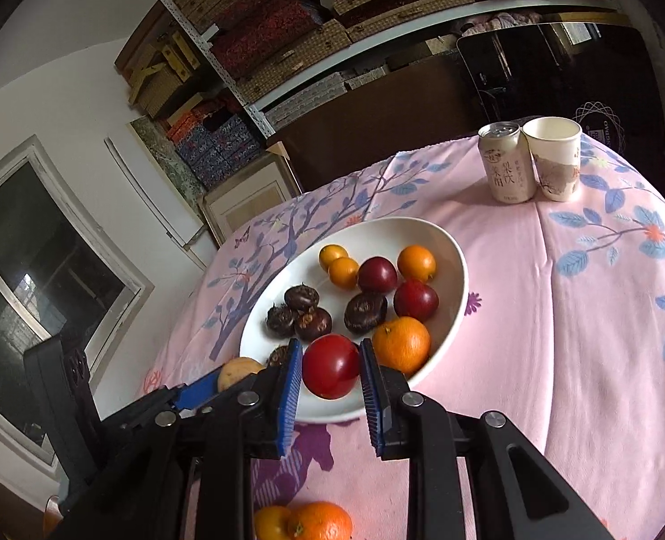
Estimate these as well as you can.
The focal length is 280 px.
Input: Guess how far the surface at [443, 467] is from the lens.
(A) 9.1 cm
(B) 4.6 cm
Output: (B)
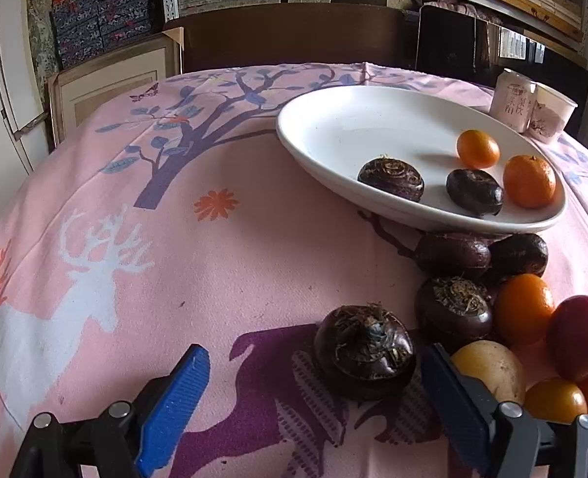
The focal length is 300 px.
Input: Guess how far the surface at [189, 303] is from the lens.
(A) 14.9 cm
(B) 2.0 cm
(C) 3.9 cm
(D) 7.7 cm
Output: (A)
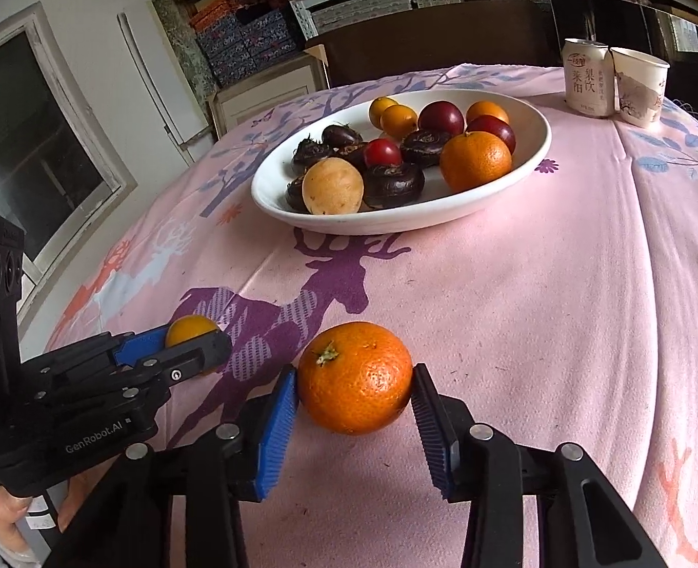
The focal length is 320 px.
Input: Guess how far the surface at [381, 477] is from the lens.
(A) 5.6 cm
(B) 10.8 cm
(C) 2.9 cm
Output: (B)
